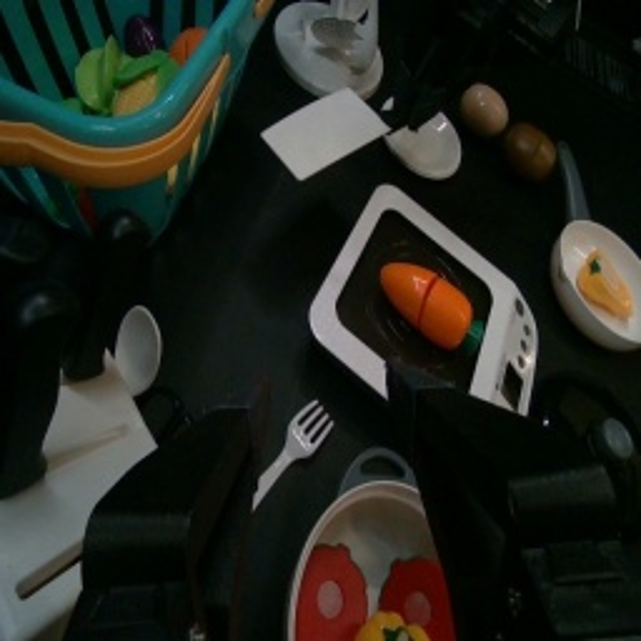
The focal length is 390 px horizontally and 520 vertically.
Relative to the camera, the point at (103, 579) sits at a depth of 6.8 cm.
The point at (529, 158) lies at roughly 48.9 cm from the camera.
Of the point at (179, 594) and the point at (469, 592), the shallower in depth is the point at (179, 594).
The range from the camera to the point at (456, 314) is 32.1 cm.
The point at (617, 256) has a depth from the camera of 46.2 cm.
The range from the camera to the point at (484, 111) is 49.9 cm.
